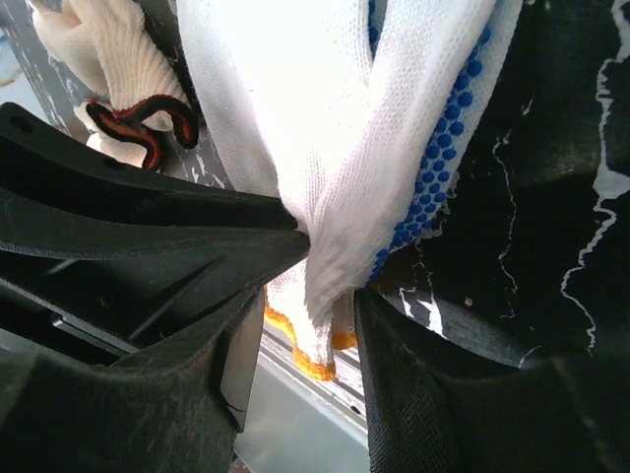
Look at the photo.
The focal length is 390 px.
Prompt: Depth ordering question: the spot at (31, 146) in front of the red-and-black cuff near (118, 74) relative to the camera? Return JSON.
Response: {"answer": true}

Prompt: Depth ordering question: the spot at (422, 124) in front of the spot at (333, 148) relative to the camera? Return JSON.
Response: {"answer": true}

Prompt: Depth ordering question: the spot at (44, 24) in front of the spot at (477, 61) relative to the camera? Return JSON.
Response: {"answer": false}

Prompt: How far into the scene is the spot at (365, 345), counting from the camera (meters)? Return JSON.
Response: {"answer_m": 0.110}

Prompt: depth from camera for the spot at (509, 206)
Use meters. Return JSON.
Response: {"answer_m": 0.106}

